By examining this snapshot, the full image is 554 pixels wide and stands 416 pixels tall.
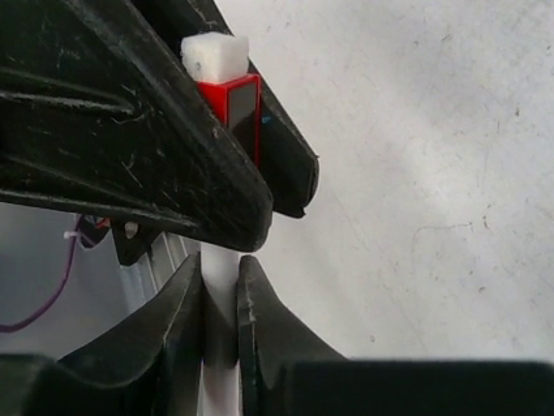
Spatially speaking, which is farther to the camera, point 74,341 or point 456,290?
point 74,341

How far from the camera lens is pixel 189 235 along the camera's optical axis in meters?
0.10

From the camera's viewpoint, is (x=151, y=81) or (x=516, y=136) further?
(x=516, y=136)

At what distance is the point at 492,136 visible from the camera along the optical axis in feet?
0.88

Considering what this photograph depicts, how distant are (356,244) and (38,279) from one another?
0.47 metres

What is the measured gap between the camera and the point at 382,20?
0.34m

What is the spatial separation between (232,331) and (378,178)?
0.20 meters

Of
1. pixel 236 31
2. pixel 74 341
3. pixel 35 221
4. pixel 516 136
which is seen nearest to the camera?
pixel 516 136

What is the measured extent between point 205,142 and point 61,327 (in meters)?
0.53

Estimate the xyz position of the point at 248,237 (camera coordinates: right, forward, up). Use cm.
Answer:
(-0.6, 9.9, -0.6)

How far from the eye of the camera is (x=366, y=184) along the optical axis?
1.030 ft

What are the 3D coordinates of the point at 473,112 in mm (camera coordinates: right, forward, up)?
(104, 277, 51)

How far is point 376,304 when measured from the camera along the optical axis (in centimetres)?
29.0

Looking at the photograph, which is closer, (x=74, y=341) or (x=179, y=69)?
(x=179, y=69)

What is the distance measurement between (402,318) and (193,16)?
21.3cm

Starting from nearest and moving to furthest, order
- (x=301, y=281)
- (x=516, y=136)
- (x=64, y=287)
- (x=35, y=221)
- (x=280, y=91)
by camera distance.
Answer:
(x=516, y=136) → (x=301, y=281) → (x=280, y=91) → (x=64, y=287) → (x=35, y=221)

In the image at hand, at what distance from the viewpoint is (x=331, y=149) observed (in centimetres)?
34.0

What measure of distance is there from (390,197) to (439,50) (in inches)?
3.55

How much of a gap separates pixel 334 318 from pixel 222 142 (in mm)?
230

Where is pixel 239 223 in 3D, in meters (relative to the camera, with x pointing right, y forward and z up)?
(-0.007, 0.098, -0.003)

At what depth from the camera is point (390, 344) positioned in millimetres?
278

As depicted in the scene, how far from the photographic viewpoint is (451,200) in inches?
10.78

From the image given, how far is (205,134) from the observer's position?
0.10 m
